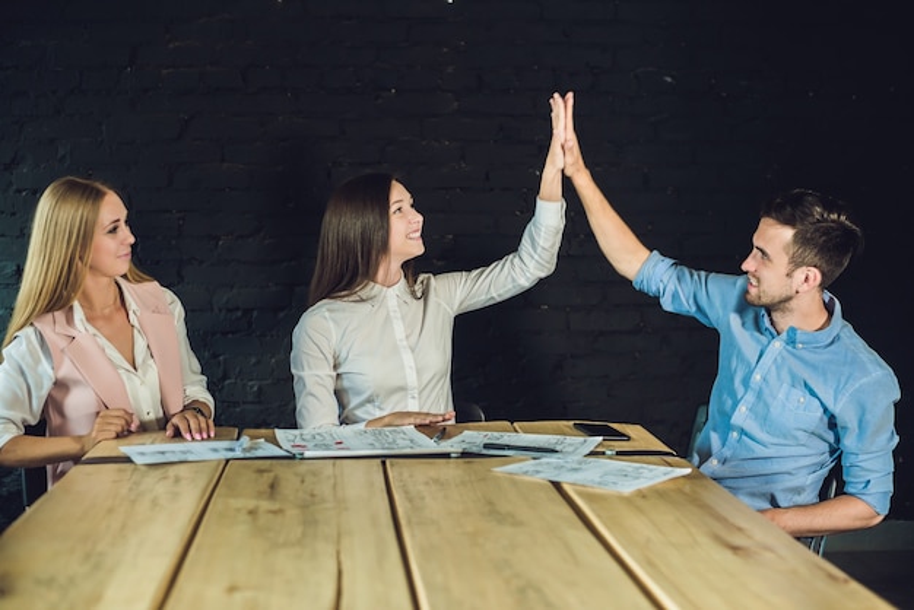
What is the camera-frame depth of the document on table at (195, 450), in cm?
230.5
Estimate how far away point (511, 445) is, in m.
2.389
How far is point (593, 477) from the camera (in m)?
2.102
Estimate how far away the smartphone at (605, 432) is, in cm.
256.2
